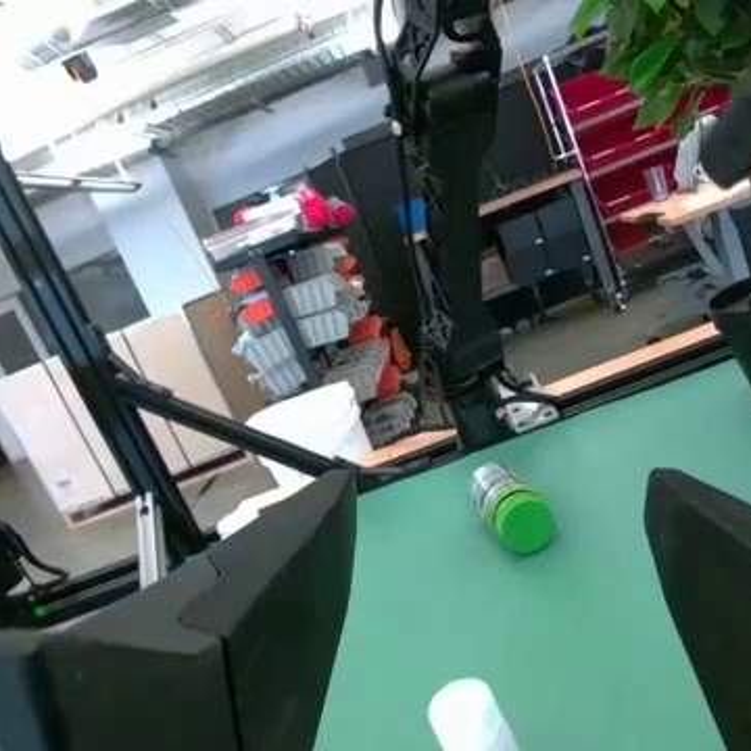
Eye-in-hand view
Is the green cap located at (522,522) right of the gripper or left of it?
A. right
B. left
A
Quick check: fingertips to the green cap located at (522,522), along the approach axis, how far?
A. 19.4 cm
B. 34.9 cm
B
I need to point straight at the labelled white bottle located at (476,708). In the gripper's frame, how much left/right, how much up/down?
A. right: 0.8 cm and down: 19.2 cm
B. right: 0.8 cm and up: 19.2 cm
A
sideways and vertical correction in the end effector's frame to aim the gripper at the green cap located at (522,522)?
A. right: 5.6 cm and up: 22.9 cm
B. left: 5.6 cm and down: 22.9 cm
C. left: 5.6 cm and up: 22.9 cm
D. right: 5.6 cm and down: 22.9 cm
D
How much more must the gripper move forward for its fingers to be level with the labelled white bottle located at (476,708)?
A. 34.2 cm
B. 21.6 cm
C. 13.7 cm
C
